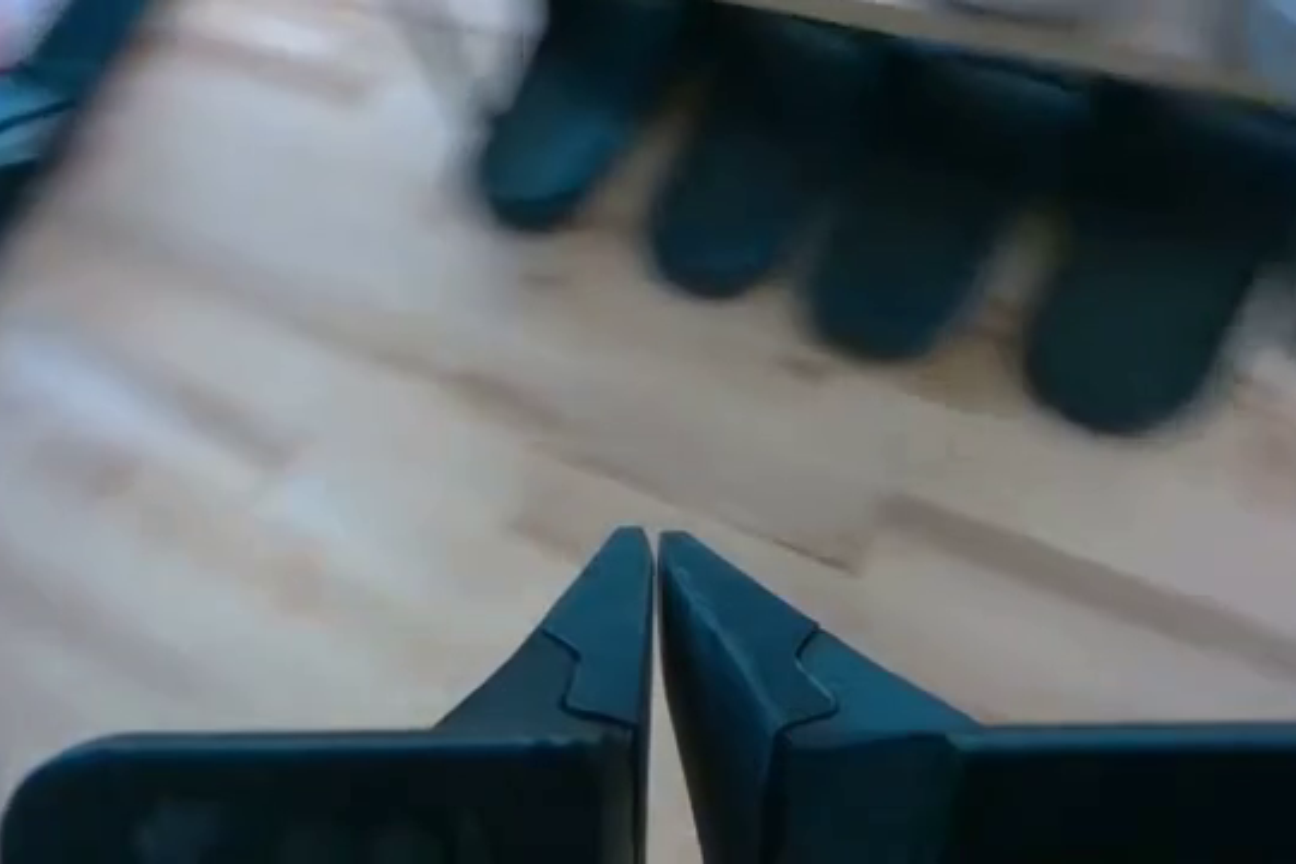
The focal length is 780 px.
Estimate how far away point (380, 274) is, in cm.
43.2
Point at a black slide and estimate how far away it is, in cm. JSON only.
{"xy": [975, 121], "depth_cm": 37.2}
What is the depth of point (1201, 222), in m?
0.34
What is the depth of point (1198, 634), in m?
0.30
